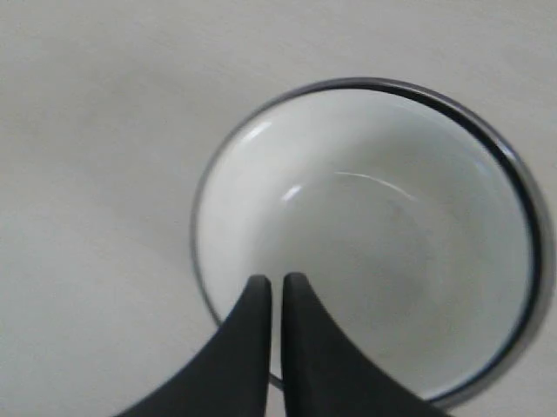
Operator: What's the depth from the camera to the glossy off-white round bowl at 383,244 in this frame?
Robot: 23.0 centimeters.
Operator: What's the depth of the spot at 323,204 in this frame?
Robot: 24.3 centimeters.
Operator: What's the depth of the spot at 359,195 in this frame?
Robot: 24.1 centimeters.
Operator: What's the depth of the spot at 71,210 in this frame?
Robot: 29.6 centimeters.
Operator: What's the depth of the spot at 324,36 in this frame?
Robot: 31.3 centimeters.
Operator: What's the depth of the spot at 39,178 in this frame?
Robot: 31.4 centimeters.
